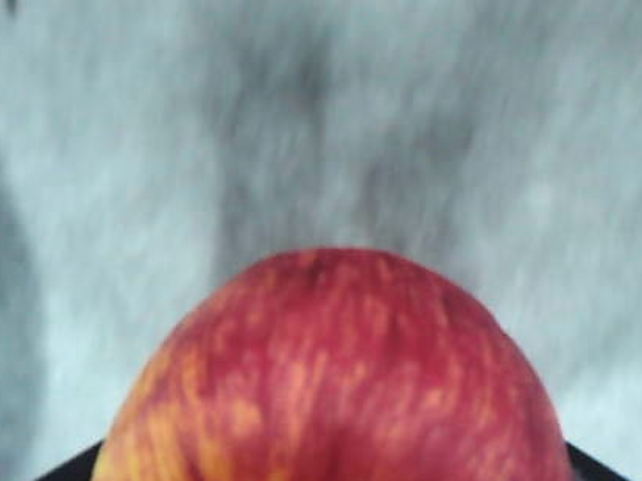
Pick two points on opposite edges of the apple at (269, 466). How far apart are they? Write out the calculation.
Actual size ≈ 6.4 cm
Endpoints: (95, 466), (571, 466)
Size in pixels = 571 - 95 = 476 px
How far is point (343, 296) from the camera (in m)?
0.089
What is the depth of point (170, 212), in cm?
14.4
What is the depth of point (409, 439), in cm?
8.0
